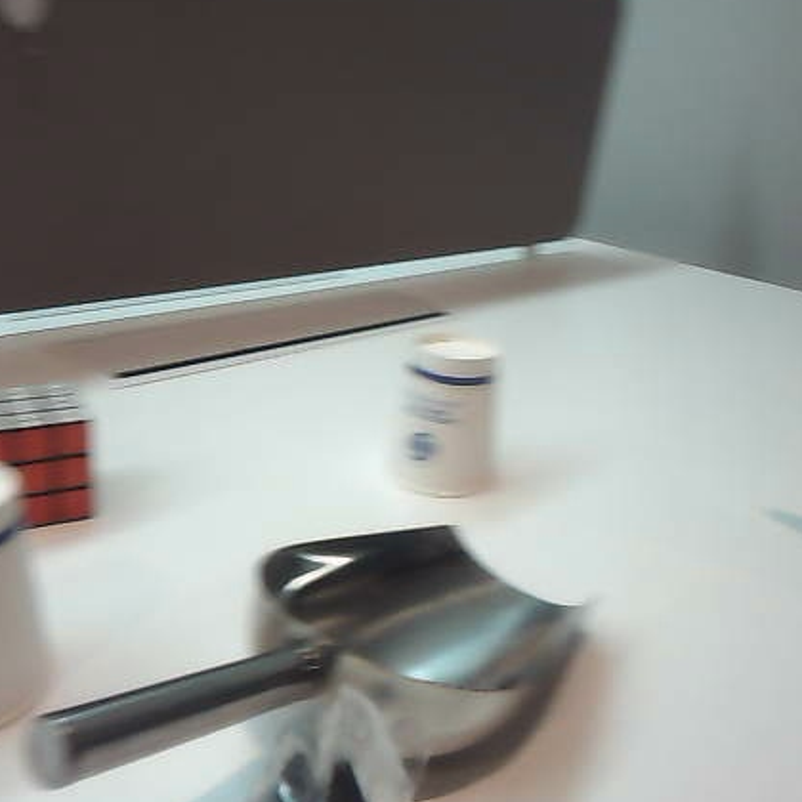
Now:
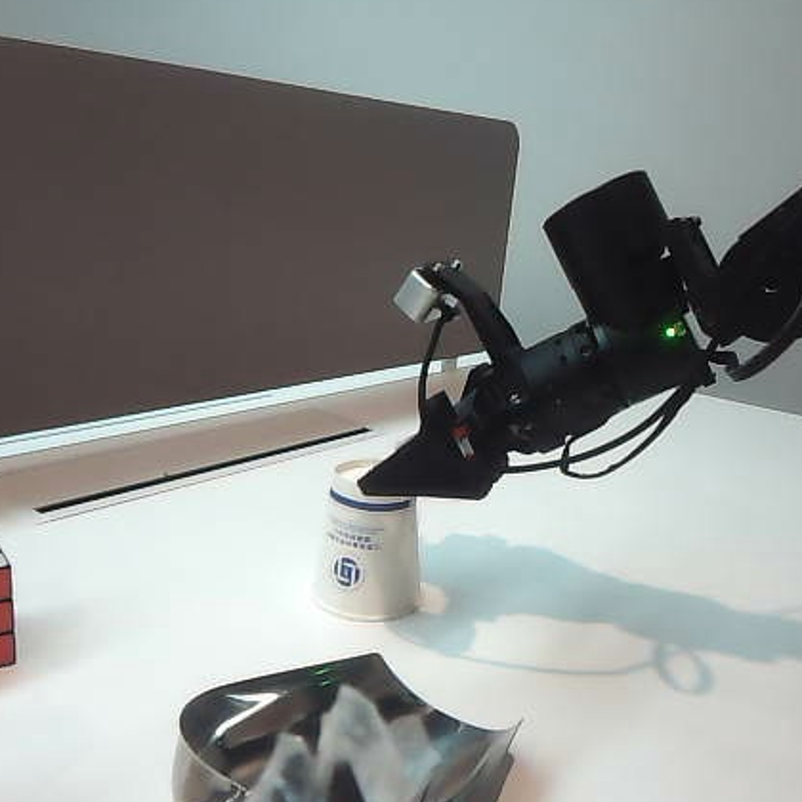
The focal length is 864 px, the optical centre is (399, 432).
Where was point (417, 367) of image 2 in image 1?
[494, 253]
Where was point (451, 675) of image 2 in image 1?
[526, 550]
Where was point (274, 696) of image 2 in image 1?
[346, 559]
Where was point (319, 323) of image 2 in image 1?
[398, 199]
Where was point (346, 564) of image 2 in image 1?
[421, 438]
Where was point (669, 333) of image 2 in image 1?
moved
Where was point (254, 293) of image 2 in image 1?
[332, 163]
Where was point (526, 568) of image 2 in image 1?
[605, 452]
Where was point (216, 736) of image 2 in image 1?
[288, 591]
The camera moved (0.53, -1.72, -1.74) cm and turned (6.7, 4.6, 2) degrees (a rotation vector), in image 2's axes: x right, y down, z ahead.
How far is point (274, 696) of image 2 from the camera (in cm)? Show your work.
In image 1: (346, 559)
Lens distortion: small
Corrected for the turn = (346, 559) rotated by (-6.7, -4.6, -2) degrees = (280, 669)
Parallax in y = 669 − 696 = -27 px
Pixels from centre = 669 − 432 = 237 px
Depth = (focal length × move down − pixels from centre × move ahead) / parallax = (864 × (-1.72) − 237 × (-1.74)) / (-27) = (-1486.08 − (-412.38)) / (-27) = -1073.7 / (-27) = 39.8 cm
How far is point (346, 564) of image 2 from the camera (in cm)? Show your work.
In image 1: (421, 438)
Lens distortion: small
Corrected for the turn = (421, 438) rotated by (-6.7, -4.6, -2) degrees = (353, 540)
Parallax in y = 540 − 564 = -24 px
Pixels from centre = 540 − 432 = 108 px
Depth = (focal length × move down − pixels from centre × move ahead) / parallax = (864 × (-1.72) − 108 × (-1.74)) / (-24) = (-1486.08 − (-187.92)) / (-24) = -1298.16 / (-24) = 54.1 cm
